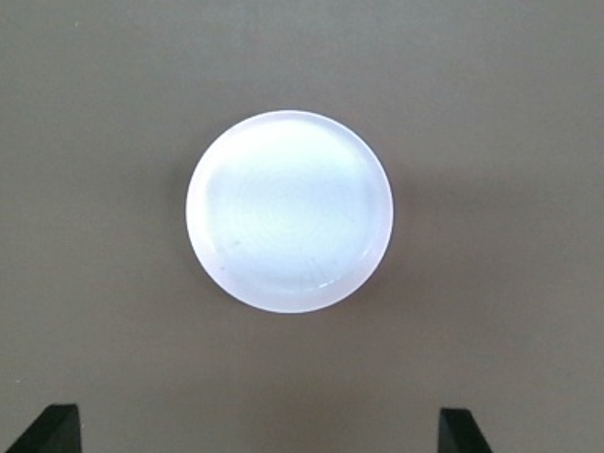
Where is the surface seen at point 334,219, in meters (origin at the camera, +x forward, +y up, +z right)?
(0.558, 0.007, 0.029)

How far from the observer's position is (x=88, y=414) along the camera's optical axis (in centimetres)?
60.7

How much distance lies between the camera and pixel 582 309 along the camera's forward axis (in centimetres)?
57.4

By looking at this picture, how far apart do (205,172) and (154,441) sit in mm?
276

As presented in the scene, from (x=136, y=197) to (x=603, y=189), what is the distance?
1.408ft

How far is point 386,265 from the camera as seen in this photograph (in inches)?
22.45

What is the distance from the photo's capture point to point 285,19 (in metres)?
0.528

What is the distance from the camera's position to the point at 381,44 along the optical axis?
530mm

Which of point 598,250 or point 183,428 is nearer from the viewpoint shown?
point 598,250

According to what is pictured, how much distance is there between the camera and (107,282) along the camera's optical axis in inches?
22.87

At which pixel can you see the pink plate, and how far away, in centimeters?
(290,213), 55.8 centimeters

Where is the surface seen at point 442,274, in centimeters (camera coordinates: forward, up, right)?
(57.1, -4.4, 13.1)

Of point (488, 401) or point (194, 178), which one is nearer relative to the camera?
point (194, 178)

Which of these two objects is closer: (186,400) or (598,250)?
(598,250)

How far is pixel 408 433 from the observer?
0.602 meters

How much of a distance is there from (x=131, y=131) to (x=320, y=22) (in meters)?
0.196

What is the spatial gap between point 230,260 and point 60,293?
169 millimetres

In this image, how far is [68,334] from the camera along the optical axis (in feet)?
1.943
